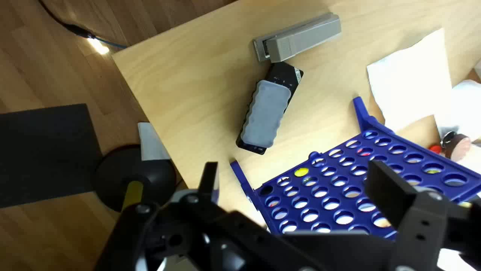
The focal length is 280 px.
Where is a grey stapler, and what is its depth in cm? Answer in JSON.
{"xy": [300, 37], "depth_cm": 40.2}
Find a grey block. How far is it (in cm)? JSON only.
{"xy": [266, 113], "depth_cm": 43.9}
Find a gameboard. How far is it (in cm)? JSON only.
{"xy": [329, 188], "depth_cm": 41.5}
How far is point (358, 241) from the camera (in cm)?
9.2
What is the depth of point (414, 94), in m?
0.550
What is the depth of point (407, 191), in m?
0.124
